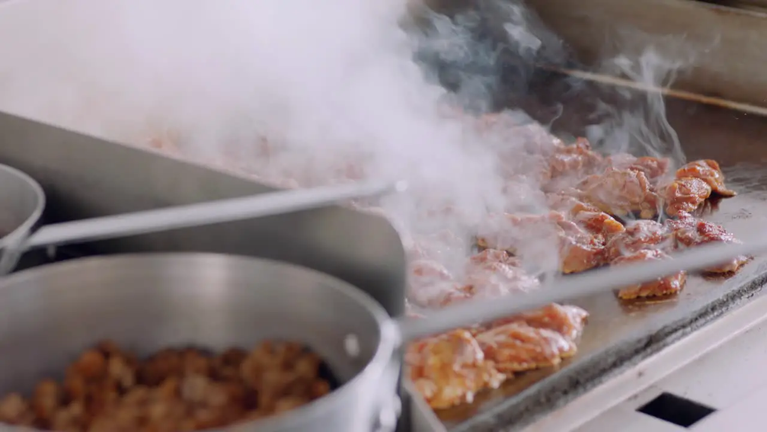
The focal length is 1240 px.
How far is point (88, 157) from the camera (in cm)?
80.5
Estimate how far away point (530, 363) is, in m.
0.790
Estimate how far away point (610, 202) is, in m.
1.033
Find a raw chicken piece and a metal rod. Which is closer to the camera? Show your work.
Raw chicken piece: pixel (450, 369), depth ≈ 76.4 cm
Metal rod: pixel (206, 212), depth ≈ 68.3 cm
Depths: 68.3 < 76.4
Closer: metal rod
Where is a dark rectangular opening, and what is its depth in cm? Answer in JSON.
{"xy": [676, 410], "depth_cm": 80.7}
